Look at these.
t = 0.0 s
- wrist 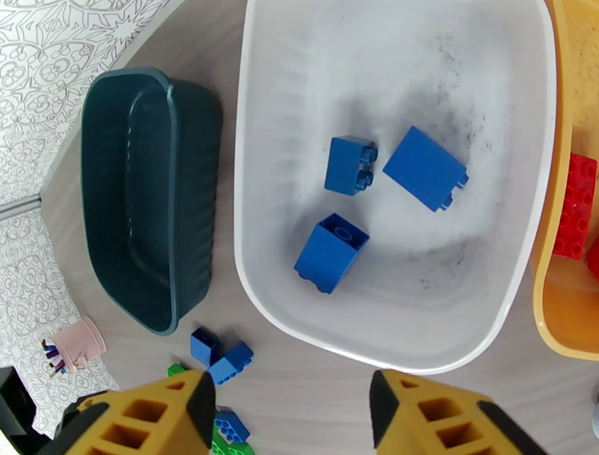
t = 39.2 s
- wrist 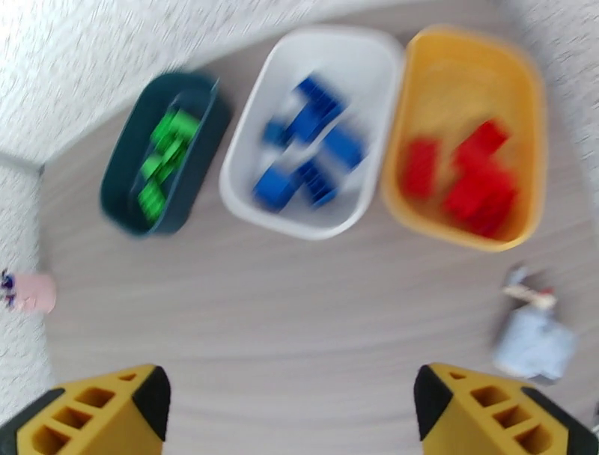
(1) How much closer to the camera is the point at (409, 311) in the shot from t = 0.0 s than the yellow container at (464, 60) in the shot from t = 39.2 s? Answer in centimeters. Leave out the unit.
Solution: 10.7
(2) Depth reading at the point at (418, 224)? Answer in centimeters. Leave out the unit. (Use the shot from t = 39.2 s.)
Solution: 26.5
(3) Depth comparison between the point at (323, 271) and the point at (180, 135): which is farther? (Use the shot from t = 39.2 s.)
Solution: point at (180, 135)
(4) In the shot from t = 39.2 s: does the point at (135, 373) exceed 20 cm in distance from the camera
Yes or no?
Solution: no
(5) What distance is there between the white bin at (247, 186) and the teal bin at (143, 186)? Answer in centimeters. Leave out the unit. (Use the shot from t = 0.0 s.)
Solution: 19.8
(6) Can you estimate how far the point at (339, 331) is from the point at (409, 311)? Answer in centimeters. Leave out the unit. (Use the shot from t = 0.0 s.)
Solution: 5.4
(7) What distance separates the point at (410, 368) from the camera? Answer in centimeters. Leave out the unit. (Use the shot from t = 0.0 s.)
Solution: 15.4
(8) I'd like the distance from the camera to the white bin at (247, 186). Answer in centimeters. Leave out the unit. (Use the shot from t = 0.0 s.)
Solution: 17.8
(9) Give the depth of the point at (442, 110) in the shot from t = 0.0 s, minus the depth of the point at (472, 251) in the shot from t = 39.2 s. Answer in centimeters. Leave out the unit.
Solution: -13.2
